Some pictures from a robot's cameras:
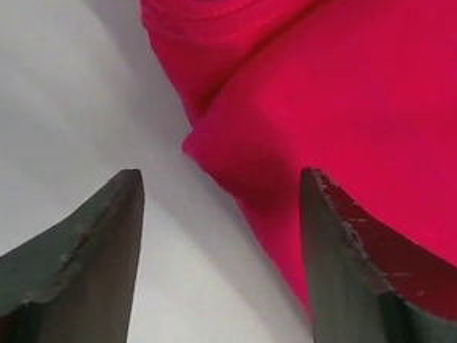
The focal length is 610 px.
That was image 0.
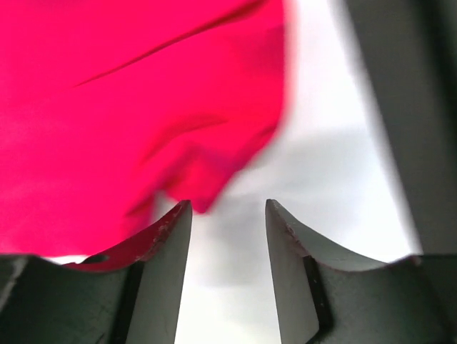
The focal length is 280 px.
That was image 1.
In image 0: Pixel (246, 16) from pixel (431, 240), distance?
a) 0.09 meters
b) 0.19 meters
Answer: a)
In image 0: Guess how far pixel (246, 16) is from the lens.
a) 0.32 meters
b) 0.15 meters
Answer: b)
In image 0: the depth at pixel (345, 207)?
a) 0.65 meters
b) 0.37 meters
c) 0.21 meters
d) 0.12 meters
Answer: d)
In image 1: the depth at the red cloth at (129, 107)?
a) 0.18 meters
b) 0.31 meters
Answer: a)
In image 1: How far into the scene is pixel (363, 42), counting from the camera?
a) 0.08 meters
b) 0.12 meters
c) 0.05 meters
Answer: b)
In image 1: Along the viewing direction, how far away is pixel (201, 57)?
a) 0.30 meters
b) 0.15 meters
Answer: b)
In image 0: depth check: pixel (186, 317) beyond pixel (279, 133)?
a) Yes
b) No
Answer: a)
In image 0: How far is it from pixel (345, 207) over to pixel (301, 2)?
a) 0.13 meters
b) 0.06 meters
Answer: b)
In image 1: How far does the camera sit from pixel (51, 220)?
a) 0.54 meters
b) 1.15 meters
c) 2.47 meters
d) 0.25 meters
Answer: d)
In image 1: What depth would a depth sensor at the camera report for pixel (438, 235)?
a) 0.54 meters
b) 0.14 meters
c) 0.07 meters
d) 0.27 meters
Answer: b)
